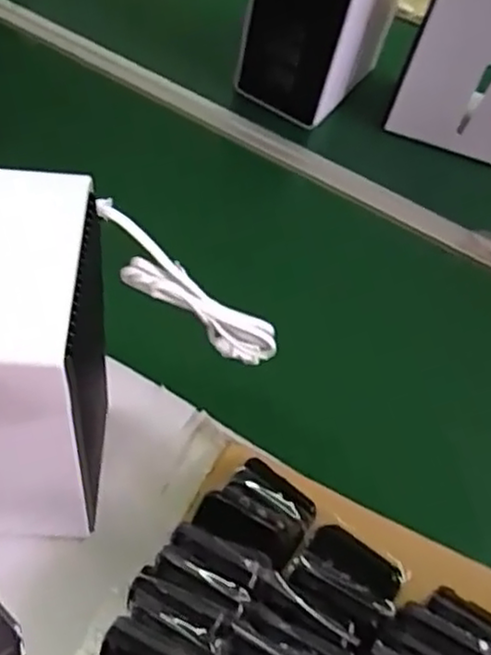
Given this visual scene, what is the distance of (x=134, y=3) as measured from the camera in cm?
129.7

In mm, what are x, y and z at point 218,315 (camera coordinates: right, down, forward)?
(-23, -10, 539)

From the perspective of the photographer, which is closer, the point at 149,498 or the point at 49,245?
the point at 49,245

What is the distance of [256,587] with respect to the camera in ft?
1.956

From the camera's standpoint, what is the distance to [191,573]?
1.955 feet

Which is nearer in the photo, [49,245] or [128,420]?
[49,245]

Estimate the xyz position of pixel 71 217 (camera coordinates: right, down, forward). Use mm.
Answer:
(-108, -68, 418)

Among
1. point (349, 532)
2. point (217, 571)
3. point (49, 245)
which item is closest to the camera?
point (49, 245)

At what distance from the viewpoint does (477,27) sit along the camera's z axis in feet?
2.944

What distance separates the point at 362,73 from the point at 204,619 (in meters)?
0.871

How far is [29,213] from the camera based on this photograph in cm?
42.0

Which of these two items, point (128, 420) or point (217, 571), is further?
point (128, 420)

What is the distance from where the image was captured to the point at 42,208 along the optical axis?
1.382 feet

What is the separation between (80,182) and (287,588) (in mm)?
379

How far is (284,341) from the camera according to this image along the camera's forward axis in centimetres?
103.9

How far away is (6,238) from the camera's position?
16.08 inches

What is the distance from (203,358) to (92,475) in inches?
14.00

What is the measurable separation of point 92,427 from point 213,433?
127mm

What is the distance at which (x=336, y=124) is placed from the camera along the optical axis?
1078 millimetres

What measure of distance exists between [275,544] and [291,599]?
0.211 feet

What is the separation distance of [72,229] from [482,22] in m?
0.706

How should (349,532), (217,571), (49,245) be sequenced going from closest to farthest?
(49,245) → (217,571) → (349,532)

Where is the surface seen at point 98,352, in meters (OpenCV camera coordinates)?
(-0.161, 0.026, 0.737)
